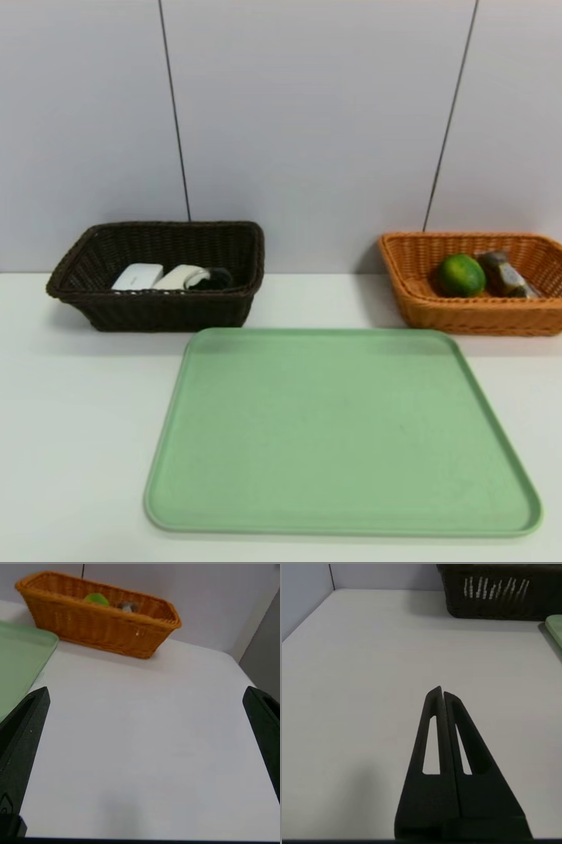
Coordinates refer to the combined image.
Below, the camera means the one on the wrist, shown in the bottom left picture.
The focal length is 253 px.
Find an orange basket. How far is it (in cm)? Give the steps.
Pixel: (102, 625)
Opposite edges: (23, 598), (170, 632)
Apparent span = sqrt((170 - 23)^2 + (632 - 598)^2) = 151 px
True span ≈ 25.3 cm
Depth = focal length * true span / apparent span = 253 * 25.3 / 151 = 42.4 cm
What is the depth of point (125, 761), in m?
0.270
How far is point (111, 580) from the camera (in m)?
0.562
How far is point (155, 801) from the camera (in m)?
0.239
